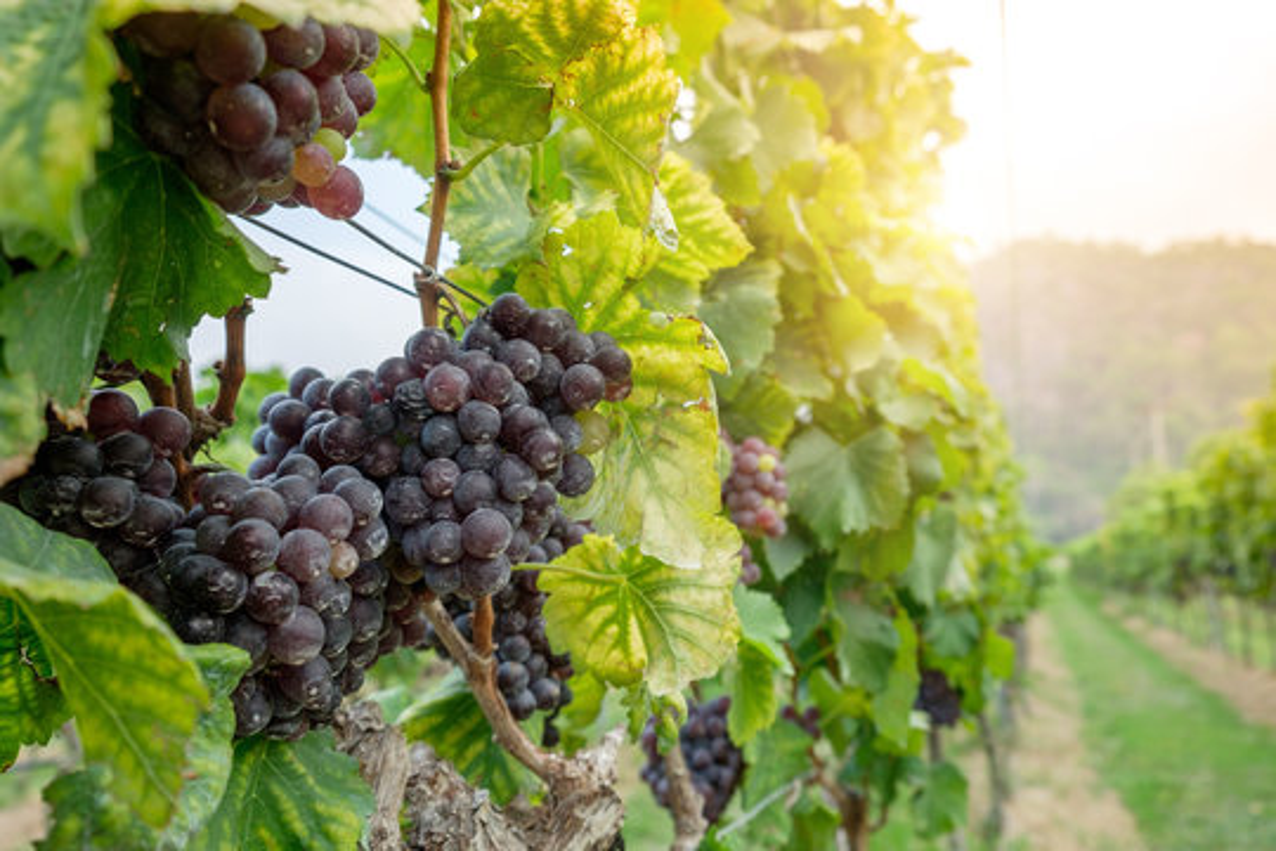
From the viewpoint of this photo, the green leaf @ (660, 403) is 0.44 m away.
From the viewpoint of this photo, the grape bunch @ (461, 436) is 0.38 m away.
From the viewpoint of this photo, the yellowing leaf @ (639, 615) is 0.45 m away.
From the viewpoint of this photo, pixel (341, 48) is 0.33 m away.
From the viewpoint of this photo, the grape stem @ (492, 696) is 0.48 m away.
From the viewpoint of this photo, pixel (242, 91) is 0.31 m away.
